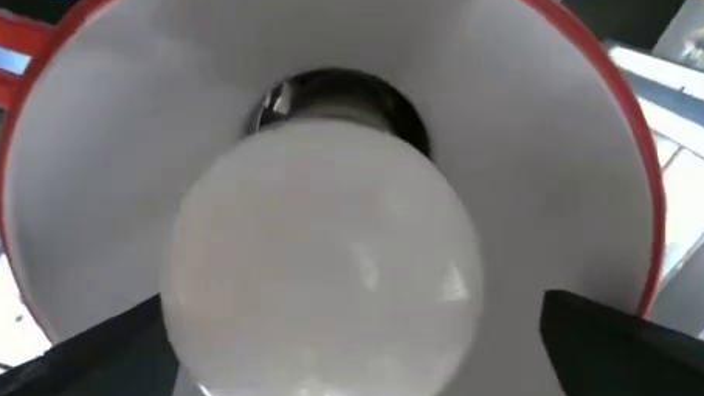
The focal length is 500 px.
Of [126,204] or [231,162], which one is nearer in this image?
[231,162]

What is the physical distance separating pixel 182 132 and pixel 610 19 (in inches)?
120.05

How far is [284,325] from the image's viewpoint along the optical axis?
0.080 m

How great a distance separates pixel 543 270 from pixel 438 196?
5.4 cm

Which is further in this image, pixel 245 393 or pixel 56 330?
pixel 56 330

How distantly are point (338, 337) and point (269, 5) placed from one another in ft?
0.210

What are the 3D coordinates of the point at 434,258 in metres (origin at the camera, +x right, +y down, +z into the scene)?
(0.013, 0.010, 0.081)

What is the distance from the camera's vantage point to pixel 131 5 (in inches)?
3.68

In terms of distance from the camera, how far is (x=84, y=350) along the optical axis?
0.072 metres

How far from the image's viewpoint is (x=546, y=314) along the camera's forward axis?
10.7 centimetres

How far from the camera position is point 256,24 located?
10.2 cm

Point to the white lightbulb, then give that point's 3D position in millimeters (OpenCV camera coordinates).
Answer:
[326,286], at (-4, 14, 80)

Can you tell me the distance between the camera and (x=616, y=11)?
2674 mm

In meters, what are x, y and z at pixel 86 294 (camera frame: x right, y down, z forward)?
(-0.069, 0.025, 0.124)

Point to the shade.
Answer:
(93,146)

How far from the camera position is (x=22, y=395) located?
5.9 centimetres

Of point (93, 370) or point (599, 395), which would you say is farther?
point (599, 395)

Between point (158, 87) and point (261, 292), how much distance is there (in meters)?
0.057

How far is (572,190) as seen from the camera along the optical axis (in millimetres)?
112
